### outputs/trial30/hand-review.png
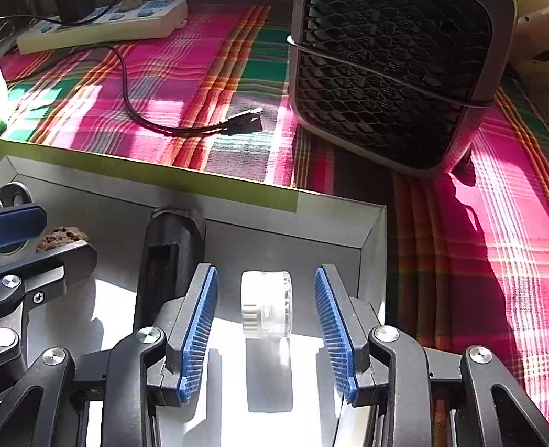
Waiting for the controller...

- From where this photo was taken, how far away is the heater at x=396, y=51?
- ~12.8cm
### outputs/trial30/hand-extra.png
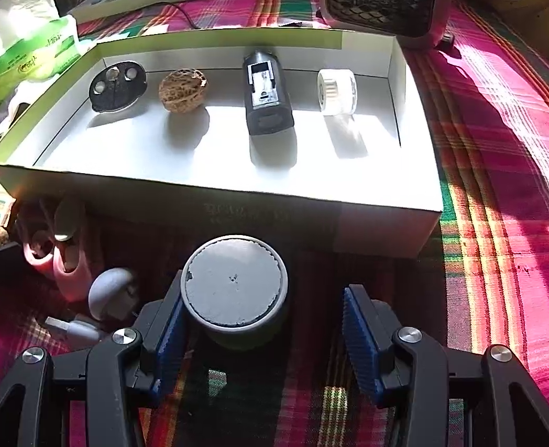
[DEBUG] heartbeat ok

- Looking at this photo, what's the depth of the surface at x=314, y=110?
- ~18.8cm
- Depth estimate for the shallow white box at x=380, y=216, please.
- ~10.8cm
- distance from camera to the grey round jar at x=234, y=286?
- ~9.9cm
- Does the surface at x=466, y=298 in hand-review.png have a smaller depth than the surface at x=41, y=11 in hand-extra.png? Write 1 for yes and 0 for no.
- 1
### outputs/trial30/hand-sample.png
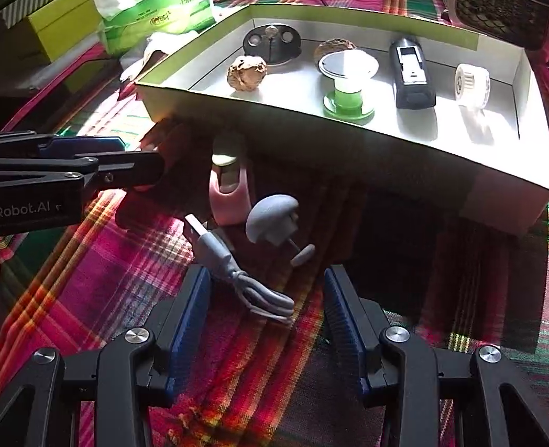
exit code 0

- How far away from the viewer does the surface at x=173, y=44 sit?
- ~26.5cm
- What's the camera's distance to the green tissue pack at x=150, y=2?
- ~29.4cm
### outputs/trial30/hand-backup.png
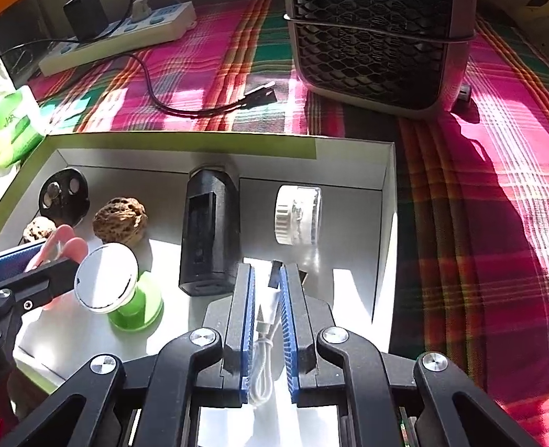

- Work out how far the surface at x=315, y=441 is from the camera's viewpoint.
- ~10.7cm
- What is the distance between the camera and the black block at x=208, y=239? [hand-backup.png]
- ~14.1cm
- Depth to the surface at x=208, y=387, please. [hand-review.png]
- ~11.9cm
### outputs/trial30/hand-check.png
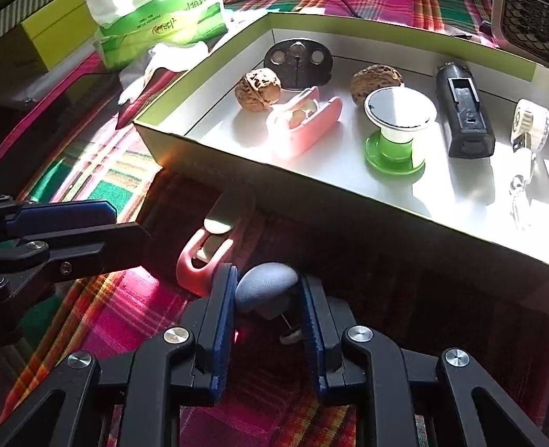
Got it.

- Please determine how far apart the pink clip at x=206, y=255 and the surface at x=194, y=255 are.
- ~0.6cm
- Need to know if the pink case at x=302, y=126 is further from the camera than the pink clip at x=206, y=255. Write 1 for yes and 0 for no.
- 1
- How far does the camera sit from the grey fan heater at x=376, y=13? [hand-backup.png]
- ~14.0cm
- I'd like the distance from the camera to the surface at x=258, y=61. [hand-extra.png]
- ~18.6cm
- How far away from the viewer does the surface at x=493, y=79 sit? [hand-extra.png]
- ~21.3cm
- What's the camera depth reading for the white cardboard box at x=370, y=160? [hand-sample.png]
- ~13.8cm
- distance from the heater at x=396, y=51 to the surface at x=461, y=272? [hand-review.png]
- ~11.8cm
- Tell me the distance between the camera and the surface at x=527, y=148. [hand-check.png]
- ~12.4cm
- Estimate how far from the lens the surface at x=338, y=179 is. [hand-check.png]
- ~15.6cm
